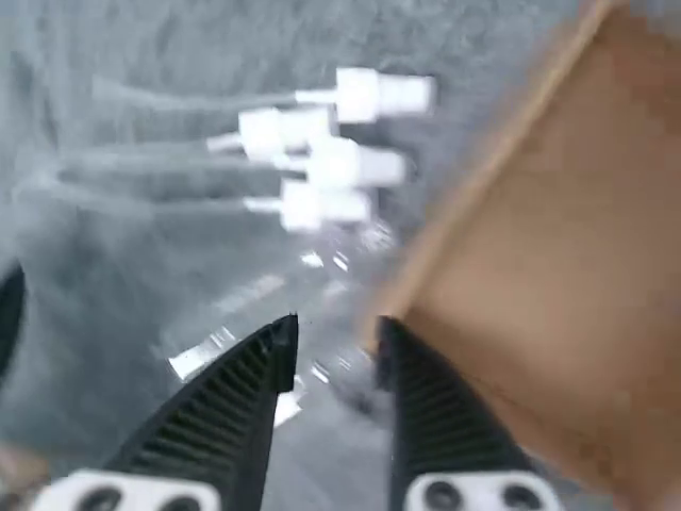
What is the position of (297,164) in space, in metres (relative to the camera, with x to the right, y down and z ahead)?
(-0.025, -0.044, 0.231)

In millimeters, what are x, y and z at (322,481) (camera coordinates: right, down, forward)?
(-15, 122, 261)

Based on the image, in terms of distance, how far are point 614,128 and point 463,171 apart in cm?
7.8

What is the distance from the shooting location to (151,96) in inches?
8.93

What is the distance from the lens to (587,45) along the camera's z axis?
0.751ft

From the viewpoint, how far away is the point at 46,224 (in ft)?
0.783

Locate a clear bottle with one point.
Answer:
[266,302]

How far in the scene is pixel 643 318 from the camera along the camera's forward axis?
246mm

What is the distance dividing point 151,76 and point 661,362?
11.38 inches

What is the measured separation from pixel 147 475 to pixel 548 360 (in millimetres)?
223

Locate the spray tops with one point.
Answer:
(342, 160)

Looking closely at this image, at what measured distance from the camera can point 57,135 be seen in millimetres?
231

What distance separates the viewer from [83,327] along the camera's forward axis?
248mm

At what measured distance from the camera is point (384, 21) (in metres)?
0.222

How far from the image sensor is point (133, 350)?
249 millimetres

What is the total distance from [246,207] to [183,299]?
0.058 meters
